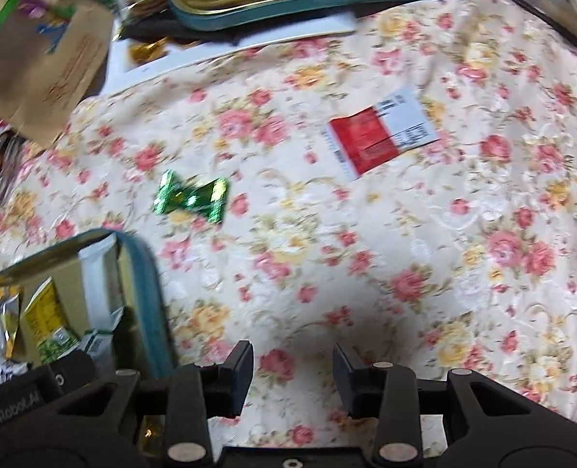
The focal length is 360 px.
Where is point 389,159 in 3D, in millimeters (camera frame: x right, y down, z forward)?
(74, -56, 256)

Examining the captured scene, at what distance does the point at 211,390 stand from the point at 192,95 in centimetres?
26.3

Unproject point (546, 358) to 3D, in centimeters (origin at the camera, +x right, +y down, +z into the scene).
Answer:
(19.8, 9.1, 21.1)

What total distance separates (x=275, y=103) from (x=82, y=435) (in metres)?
0.269

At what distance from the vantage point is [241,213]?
0.268m

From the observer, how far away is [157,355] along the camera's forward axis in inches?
9.06

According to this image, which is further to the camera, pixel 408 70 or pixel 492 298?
pixel 408 70

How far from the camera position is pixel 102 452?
0.048 m

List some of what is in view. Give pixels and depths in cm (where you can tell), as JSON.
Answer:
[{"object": "box", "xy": [564, 19]}, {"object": "tray", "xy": [146, 282], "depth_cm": 24.6}, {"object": "packet", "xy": [382, 136], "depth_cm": 24.8}, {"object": "candy", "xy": [192, 199], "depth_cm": 26.1}]

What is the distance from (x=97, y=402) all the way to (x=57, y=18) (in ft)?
1.185

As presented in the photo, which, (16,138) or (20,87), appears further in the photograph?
(16,138)

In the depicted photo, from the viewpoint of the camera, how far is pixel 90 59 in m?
0.288

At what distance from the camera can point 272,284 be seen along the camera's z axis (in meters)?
0.257

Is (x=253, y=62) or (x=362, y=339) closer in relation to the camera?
(x=362, y=339)

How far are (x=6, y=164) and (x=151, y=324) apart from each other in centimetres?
25.3

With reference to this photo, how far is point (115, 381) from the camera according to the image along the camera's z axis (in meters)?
0.077

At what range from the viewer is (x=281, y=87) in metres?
0.279

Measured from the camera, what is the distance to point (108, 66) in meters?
0.297
